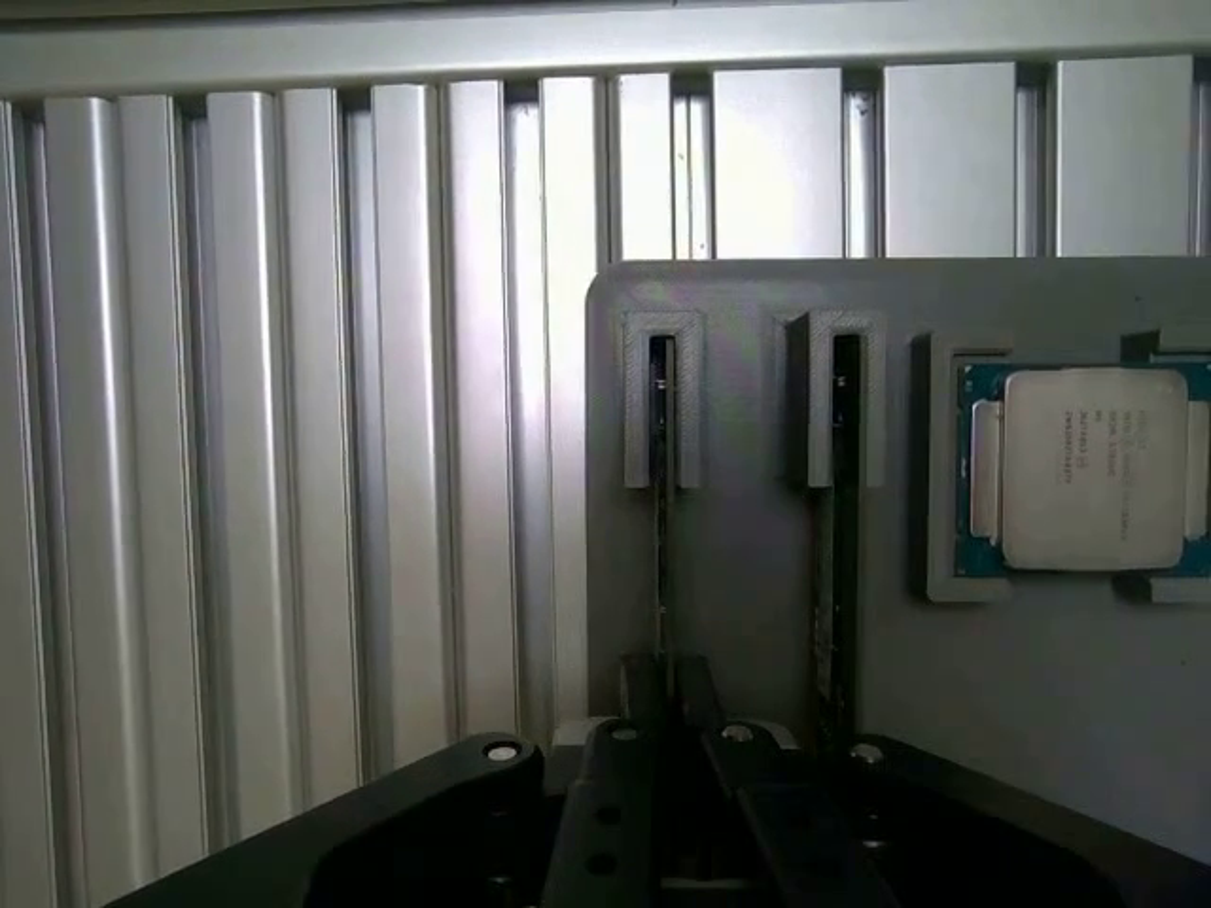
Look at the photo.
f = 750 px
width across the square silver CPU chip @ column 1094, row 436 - 0.036 m
